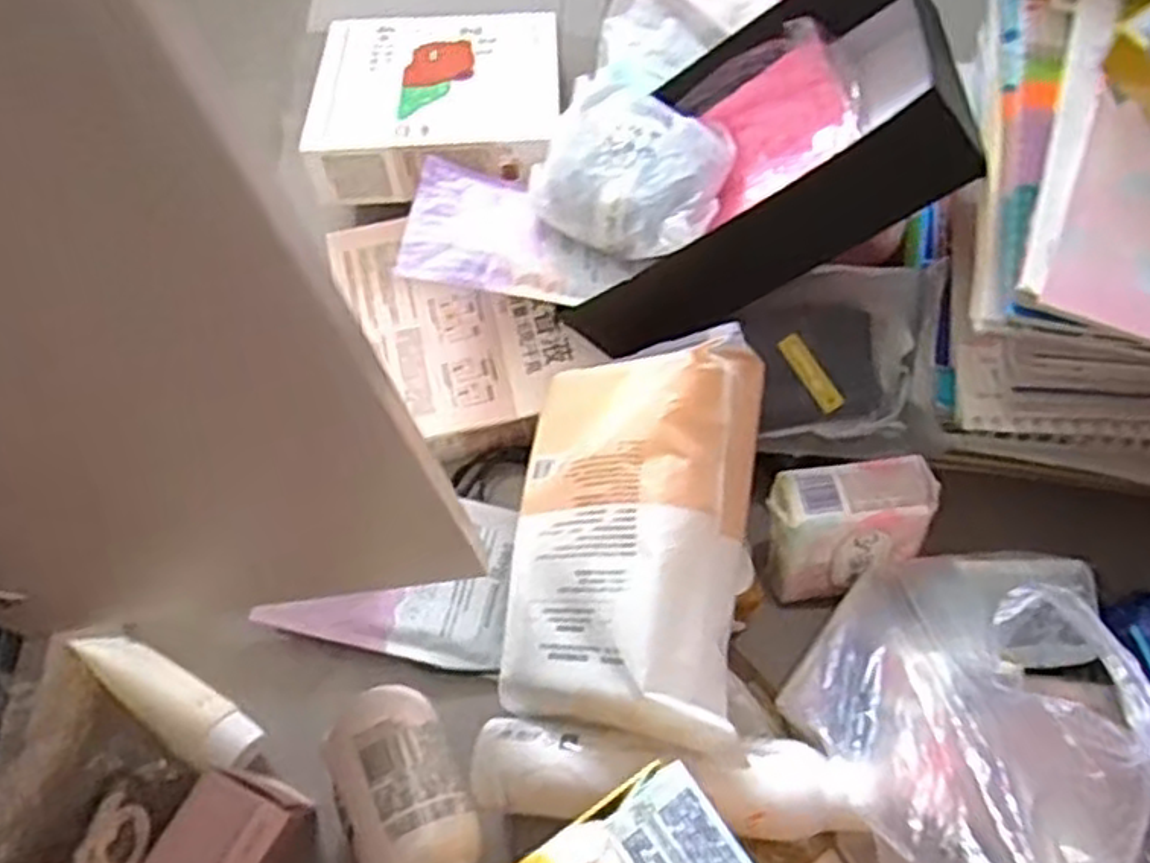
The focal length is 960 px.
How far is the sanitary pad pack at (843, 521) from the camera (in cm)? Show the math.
Opposite edges: (766, 507), (938, 507)
True span ≈ 12.0 cm
Span in the image = 938 − 766 = 172 px
Depth = focal length × true span ÷ span in the image = 960 × 12.0 ÷ 172 = 67.0 cm
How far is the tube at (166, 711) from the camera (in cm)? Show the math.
Opposite edges: (100, 637), (247, 768)
True span ≈ 12.9 cm
Span in the image = √((247 − 100)² + (768 − 637)²) = 197 px
Depth = focal length × true span ÷ span in the image = 960 × 12.9 ÷ 197 = 62.9 cm
